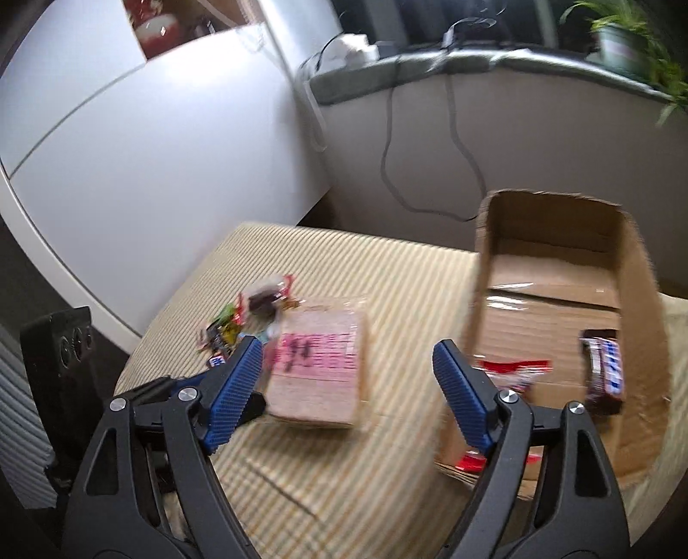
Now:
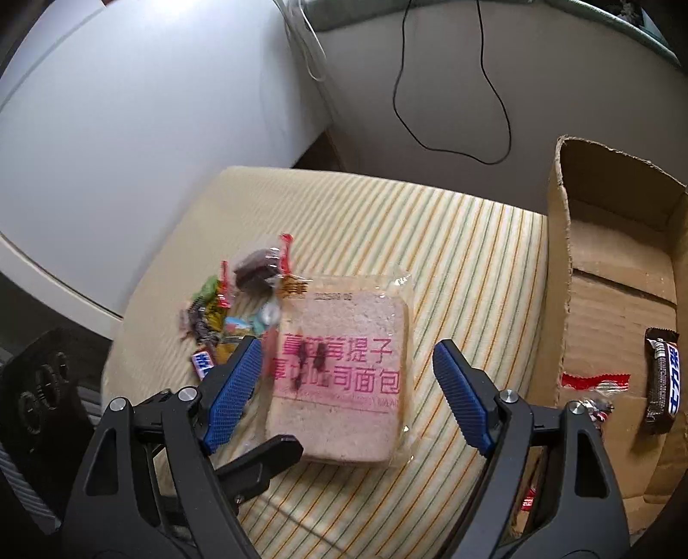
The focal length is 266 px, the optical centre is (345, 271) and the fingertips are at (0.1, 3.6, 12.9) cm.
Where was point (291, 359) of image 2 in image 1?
[286, 349]
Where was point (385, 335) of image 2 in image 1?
[348, 331]
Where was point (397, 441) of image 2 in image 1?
[356, 406]
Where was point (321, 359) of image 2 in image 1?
[306, 349]
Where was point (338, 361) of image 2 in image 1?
[317, 349]
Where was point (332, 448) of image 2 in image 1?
[309, 412]
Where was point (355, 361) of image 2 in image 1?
[329, 348]
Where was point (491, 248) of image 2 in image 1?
[439, 281]
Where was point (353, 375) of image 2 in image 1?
[327, 357]
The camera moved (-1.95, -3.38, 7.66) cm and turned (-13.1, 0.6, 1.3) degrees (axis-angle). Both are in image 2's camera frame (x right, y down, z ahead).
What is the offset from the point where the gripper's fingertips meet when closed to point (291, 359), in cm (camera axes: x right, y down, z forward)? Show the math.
In image 1: (286, 349)
Lens distortion: small
With the camera's turn undone = (286, 349) rotated by (13.1, -0.6, -1.3) degrees = (286, 287)
Disparity in y = 287 − 359 = -72 px
Pixels from centre = 287 − 271 = 16 px
Depth = (focal length × move down − pixels from centre × move ahead) ÷ disparity = (266 × (-3.38) − 16 × 7.66) ÷ (-72) = (-899.08 − 122.56) ÷ (-72) = -1021.64 ÷ (-72) = 14.2 cm
Right of the camera ≈ -3.1 cm
Down from the camera ≈ 5.0 cm
Offset = (right, down, depth) − fingertips = (-3.1, 5.0, 14.2) − (0.1, 3.6, 12.9) = (-3.2, 1.4, 1.3) cm
Between the fingers? maybe
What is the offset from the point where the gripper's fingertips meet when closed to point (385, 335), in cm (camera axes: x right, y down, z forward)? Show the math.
In image 1: (348, 331)
Lens distortion: small
With the camera's turn undone = (348, 331) rotated by (13.1, -0.6, -1.3) degrees = (346, 269)
Disparity in y = 269 − 335 = -66 px
Pixels from centre = 269 − 271 = -2 px
Depth = (focal length × move down − pixels from centre × move ahead) ÷ disparity = (266 × (-3.38) − (-2) × 7.66) ÷ (-66) = (-899.08 − (-15.32)) ÷ (-66) = -883.76 ÷ (-66) = 13.4 cm
Right of the camera = (x − centre x) × depth ÷ focal length = (385 − 345) × 13.4 ÷ 266 = 2.0 cm
Down from the camera = (y − centre y) × depth ÷ focal length = (335 − 271) × 13.4 ÷ 266 = 3.2 cm
Offset = (right, down, depth) − fingertips = (2.0, 3.2, 13.4) − (0.1, 3.6, 12.9) = (1.9, -0.4, 0.5) cm
Between the fingers? maybe
